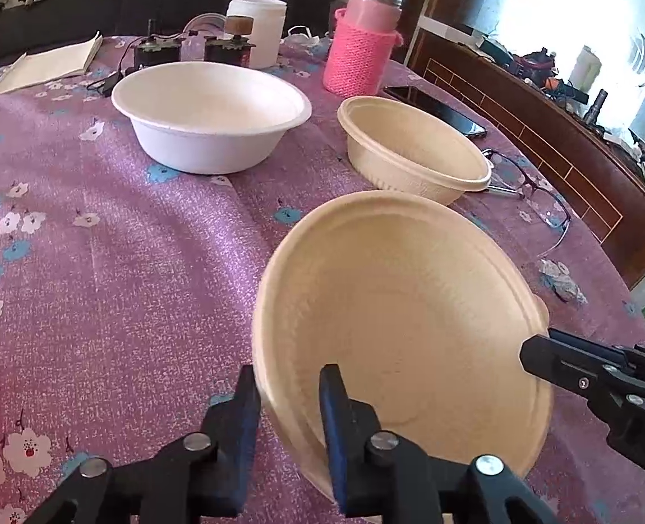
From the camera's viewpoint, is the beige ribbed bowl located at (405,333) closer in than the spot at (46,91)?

Yep

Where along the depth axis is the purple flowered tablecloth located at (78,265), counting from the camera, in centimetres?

Approx. 16.1 centimetres

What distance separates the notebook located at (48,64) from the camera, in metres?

Approx. 0.358 metres

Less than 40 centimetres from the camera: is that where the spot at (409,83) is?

Nope

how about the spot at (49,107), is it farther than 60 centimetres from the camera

Nope

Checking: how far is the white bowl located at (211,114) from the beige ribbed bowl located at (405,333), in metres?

Approx. 0.243 metres

